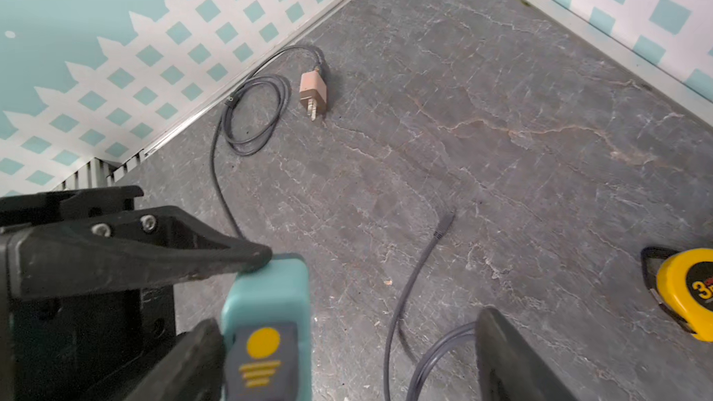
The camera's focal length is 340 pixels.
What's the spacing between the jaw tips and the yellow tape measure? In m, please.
Something like 0.327 m.
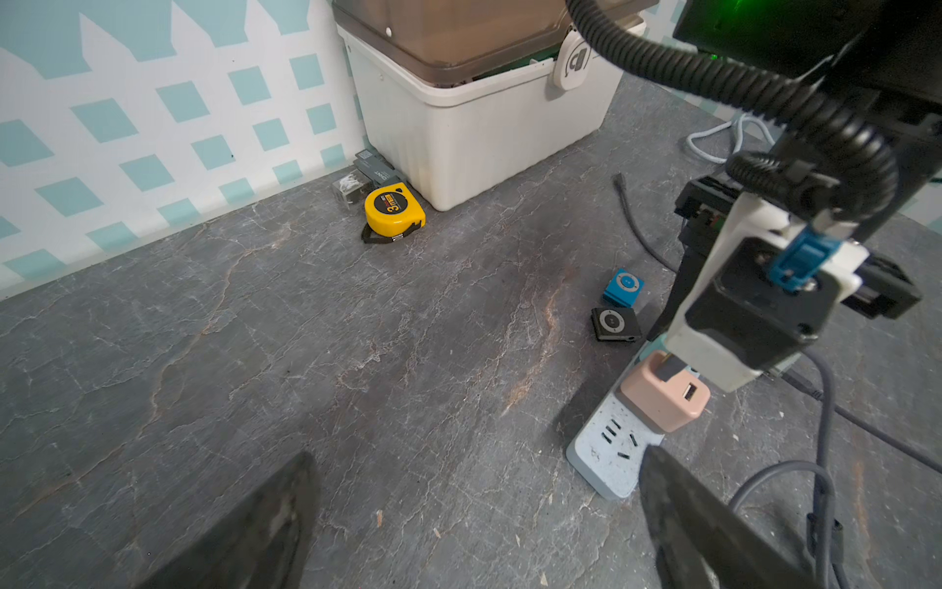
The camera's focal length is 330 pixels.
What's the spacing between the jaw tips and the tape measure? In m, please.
Something like 0.289 m.
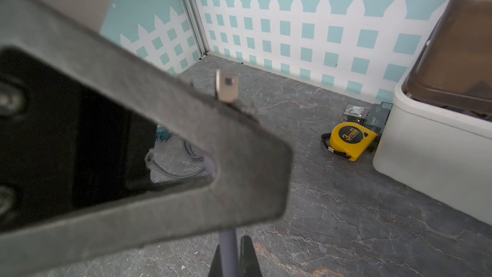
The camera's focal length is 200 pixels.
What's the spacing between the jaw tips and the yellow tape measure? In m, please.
Something like 0.298 m.
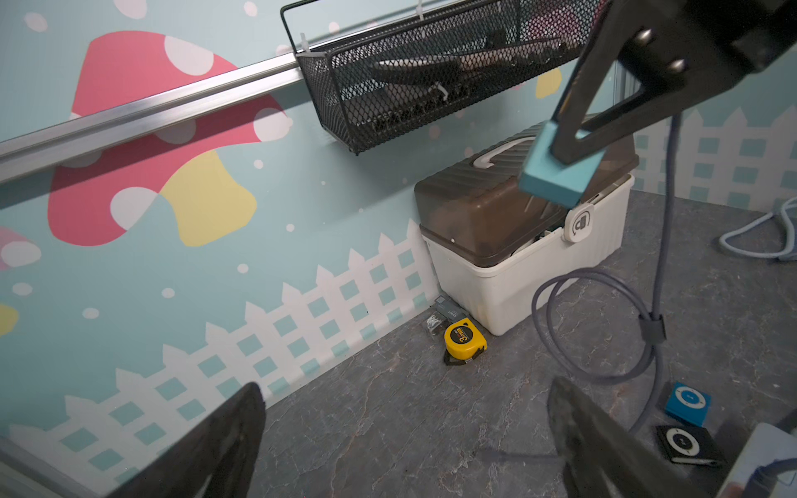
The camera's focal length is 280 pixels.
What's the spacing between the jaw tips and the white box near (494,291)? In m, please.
Something like 0.317 m.
